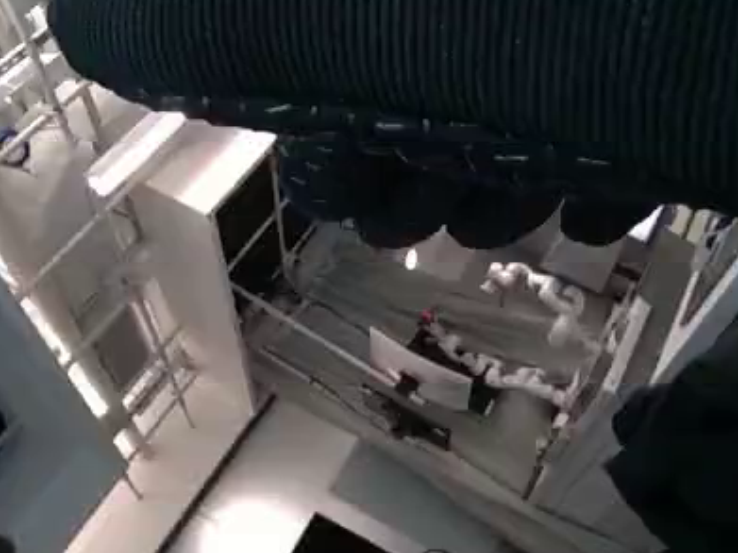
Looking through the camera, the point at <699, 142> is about 6.9 cm away.
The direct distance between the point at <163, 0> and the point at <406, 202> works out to 5.2 cm.
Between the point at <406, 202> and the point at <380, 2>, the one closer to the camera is the point at <380, 2>.
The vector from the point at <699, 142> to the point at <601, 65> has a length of 1.1 cm.
